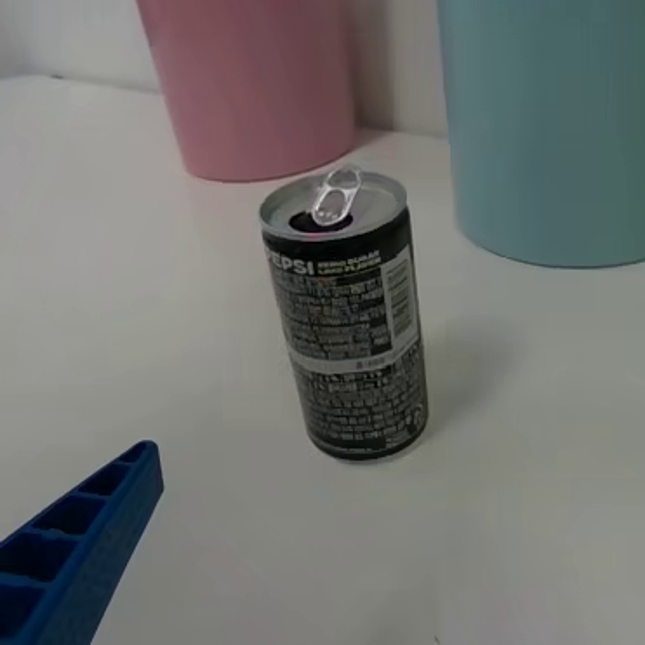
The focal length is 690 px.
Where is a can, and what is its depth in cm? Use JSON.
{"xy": [339, 265], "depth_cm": 22.5}
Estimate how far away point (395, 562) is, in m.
0.230
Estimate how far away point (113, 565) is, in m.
0.120
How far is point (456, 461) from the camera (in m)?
0.268
